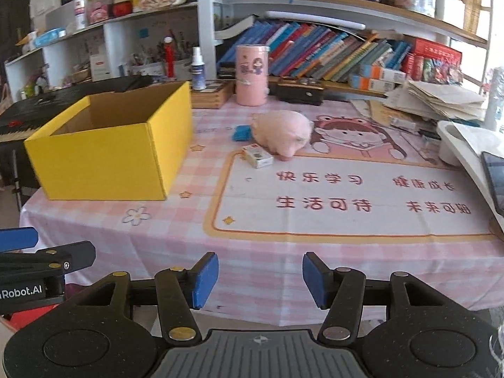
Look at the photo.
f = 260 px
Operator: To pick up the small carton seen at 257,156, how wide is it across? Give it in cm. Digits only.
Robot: 3.8
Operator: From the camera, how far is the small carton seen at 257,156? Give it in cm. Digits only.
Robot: 42.1
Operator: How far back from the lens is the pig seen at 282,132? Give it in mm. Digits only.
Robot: 412
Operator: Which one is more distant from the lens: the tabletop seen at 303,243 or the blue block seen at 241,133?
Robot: blue block
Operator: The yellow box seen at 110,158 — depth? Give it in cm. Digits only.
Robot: 30.4
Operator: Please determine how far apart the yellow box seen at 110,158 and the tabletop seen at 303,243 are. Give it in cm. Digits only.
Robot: 26.8
